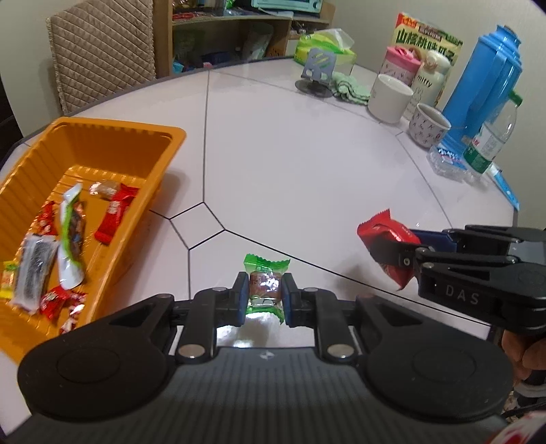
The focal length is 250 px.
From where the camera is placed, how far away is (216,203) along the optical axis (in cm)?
28.6

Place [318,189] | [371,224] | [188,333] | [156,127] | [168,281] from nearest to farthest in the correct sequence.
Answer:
[188,333] → [371,224] → [168,281] → [156,127] → [318,189]

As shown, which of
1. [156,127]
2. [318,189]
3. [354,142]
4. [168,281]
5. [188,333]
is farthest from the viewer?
[354,142]

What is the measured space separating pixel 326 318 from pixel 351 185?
0.287m

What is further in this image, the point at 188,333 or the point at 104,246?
the point at 104,246

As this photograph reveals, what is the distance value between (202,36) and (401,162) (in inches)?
49.18

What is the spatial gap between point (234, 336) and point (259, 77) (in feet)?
1.692

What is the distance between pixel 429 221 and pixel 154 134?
1.266 ft

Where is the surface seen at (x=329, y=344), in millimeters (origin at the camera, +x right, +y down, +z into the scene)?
(17, 36, 63)

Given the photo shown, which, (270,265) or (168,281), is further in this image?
(168,281)

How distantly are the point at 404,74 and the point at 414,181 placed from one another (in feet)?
0.950

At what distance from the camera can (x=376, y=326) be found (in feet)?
0.227

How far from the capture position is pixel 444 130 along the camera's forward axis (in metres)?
0.393

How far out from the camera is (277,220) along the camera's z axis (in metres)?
0.286

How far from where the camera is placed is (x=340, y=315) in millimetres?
81

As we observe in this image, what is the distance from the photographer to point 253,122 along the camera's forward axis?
1.290ft

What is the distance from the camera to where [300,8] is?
0.979 metres

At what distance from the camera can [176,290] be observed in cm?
22.0

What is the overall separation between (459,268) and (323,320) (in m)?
0.086

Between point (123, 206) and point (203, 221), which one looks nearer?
point (123, 206)

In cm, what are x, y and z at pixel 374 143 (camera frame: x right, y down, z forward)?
(19.5, -13.0, 41.7)

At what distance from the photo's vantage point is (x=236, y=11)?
0.864 m

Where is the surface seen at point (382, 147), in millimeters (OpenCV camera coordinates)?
(209, -123, 414)
